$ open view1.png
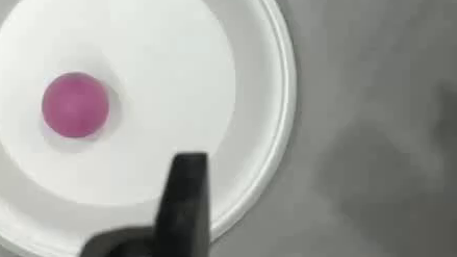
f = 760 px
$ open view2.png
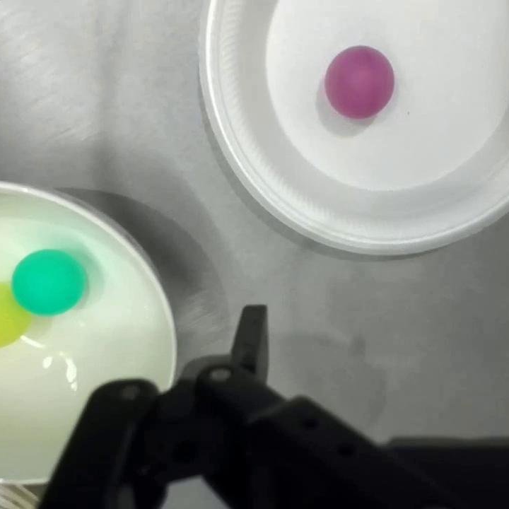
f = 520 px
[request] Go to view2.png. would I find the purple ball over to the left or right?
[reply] Right
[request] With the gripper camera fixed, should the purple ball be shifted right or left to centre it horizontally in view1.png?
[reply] Right
